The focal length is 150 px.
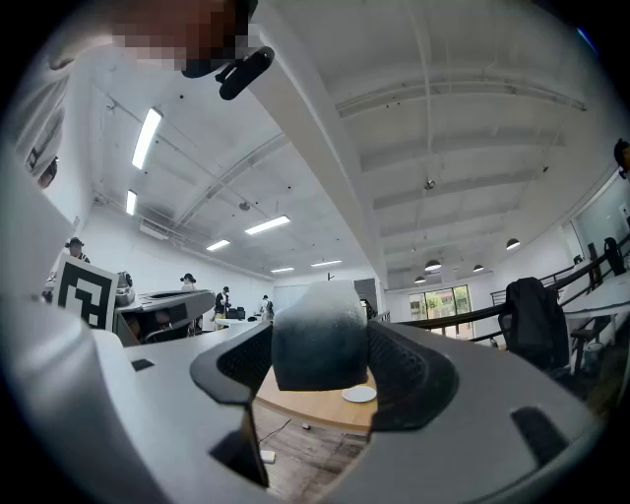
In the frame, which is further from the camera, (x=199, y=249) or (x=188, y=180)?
(x=199, y=249)

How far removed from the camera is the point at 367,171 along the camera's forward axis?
2605mm

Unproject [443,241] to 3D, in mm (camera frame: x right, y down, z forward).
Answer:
(4897, -373, 4850)

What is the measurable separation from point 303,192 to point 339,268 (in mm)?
4312

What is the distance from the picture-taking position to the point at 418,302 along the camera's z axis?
21.162 feet

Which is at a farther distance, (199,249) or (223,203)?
(199,249)

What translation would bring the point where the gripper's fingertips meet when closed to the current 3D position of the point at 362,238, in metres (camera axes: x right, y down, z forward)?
(0.683, -0.242, 2.100)

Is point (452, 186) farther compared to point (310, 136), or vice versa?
point (452, 186)

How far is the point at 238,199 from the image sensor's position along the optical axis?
3.42 metres

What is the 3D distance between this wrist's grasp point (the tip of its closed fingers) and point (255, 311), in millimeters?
7890

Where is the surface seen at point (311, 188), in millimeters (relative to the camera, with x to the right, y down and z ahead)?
(-146, -1427, 3255)

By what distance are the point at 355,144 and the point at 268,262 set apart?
6.62 metres

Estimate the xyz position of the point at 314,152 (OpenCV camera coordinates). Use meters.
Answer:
(-0.025, -0.702, 0.948)

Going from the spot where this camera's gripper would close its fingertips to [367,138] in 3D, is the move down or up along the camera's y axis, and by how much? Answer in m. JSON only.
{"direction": "up", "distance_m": 1.915}

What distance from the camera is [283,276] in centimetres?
782.8

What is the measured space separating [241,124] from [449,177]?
4262 millimetres

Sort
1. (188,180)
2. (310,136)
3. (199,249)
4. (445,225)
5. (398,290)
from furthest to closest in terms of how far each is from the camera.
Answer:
(398,290)
(199,249)
(445,225)
(188,180)
(310,136)

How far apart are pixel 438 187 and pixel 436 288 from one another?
18.013 feet

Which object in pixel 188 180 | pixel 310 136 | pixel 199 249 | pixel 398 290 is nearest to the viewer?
pixel 310 136

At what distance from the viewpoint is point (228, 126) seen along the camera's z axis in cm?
165.5

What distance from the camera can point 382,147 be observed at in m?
2.19

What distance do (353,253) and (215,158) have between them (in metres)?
5.95

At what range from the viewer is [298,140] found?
2.799 ft

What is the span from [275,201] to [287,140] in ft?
5.98

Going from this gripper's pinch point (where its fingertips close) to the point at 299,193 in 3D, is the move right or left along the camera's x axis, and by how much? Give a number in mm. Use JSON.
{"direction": "left", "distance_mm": 422}

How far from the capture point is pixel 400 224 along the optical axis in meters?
4.42

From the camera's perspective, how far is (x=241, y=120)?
160.6 centimetres
